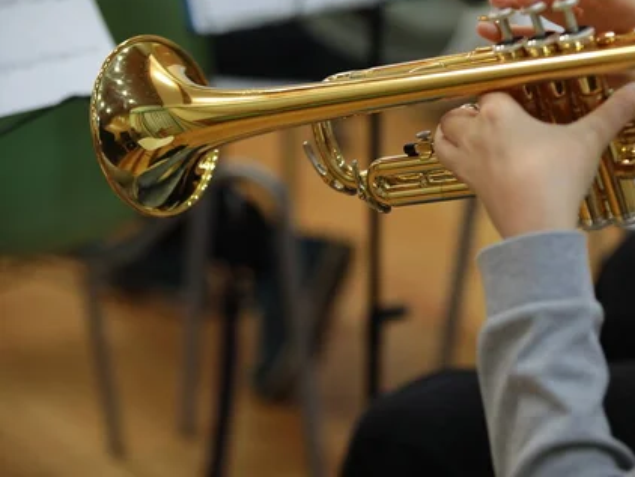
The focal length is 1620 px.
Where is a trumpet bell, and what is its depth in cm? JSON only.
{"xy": [149, 127], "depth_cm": 108.3}
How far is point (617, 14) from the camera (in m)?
1.058
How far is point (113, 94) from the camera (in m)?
1.080
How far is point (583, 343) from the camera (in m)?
0.901
